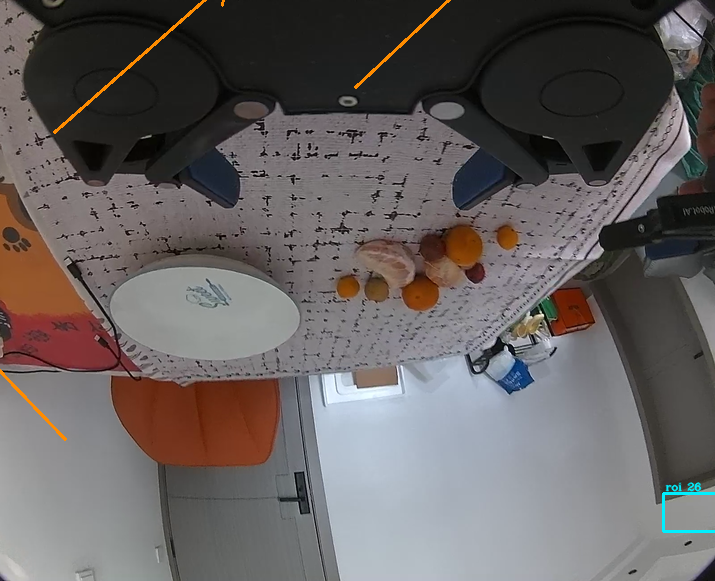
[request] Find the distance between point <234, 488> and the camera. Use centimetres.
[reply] 144.2 cm
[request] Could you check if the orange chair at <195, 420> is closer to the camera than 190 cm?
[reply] yep
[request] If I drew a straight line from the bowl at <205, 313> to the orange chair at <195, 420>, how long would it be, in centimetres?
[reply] 58.7 cm
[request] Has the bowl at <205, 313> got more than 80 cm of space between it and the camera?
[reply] nope
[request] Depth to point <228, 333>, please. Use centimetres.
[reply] 39.9 cm
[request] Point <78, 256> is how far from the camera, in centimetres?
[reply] 25.2 cm
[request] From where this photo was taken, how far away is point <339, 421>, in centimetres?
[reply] 174.1 cm
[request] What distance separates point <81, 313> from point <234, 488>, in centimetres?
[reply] 151.9 cm
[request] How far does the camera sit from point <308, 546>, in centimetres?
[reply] 132.7 cm
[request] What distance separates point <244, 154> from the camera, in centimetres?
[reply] 21.4 cm
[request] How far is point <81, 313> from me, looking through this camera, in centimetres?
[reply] 34.4 cm
